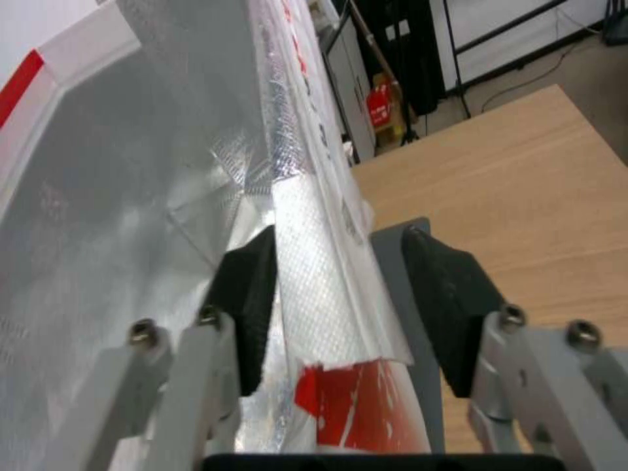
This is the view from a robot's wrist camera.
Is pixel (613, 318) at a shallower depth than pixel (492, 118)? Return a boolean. true
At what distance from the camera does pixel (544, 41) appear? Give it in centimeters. 229.9 cm
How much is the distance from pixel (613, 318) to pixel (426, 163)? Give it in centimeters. 36.5 cm
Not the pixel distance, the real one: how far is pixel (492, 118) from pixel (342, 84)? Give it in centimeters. 148.1 cm
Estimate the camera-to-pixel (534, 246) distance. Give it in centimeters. 37.4 cm
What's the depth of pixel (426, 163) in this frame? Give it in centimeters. 60.8 cm
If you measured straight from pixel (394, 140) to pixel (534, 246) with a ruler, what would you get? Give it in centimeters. 221.5 cm
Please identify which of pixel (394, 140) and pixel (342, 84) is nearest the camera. pixel (342, 84)
